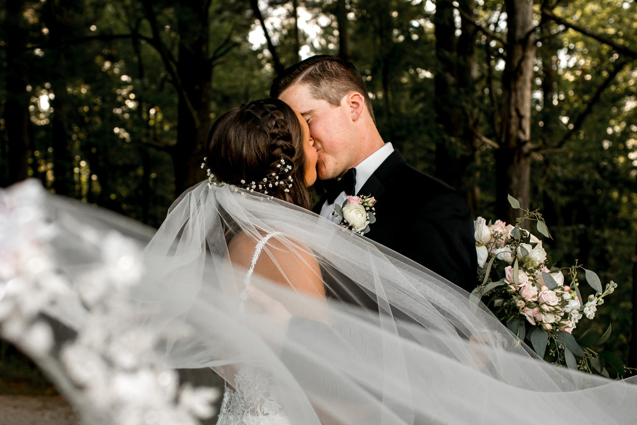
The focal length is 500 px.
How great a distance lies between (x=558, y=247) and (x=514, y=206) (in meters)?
5.49

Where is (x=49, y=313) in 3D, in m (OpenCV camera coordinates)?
(-0.91, 0.34, 1.69)

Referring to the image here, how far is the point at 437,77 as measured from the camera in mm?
6910

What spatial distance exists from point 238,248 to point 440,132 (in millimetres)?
5208

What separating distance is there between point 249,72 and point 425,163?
22.1 ft

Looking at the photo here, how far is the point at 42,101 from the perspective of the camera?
14062 millimetres

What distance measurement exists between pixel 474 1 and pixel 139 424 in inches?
212

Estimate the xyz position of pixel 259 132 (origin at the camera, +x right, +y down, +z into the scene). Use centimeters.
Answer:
(-28, -39, 242)

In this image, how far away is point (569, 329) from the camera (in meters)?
2.41

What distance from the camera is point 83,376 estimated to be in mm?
1733

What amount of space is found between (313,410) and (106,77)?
9510 mm

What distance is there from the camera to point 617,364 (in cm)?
242

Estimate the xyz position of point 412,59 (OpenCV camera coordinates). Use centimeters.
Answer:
(136, -222, 725)

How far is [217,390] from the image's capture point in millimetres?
2824

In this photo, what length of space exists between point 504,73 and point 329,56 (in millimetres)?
1644

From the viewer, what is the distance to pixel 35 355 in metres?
1.72

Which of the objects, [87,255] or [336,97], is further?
[336,97]

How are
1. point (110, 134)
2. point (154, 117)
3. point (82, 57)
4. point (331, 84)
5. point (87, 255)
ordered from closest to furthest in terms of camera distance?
1. point (87, 255)
2. point (331, 84)
3. point (82, 57)
4. point (110, 134)
5. point (154, 117)

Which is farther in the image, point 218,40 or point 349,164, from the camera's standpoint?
point 218,40

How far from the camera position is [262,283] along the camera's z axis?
2119 mm

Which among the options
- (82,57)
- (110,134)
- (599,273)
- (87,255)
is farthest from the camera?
(110,134)

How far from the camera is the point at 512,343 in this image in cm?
214
